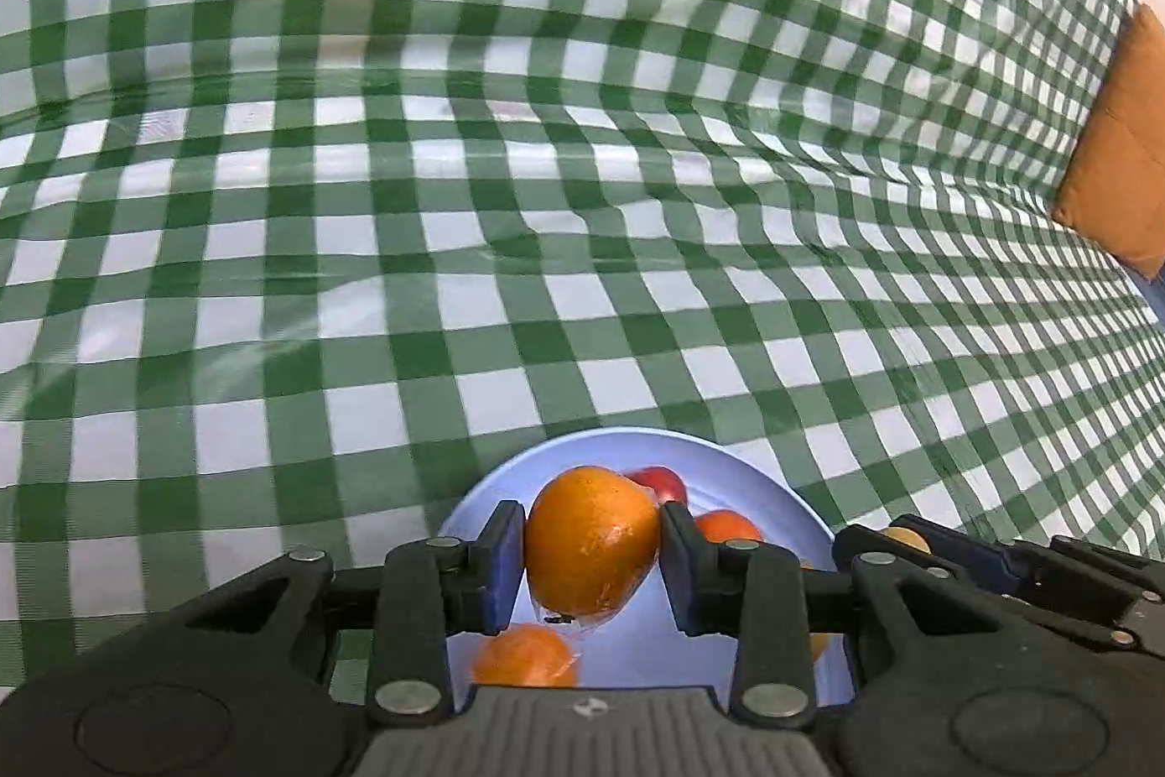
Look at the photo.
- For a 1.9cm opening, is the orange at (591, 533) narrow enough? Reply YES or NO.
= NO
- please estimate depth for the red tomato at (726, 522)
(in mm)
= 245
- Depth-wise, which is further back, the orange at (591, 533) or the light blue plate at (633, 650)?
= light blue plate
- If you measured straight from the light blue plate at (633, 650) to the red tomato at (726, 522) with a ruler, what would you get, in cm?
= 6.4
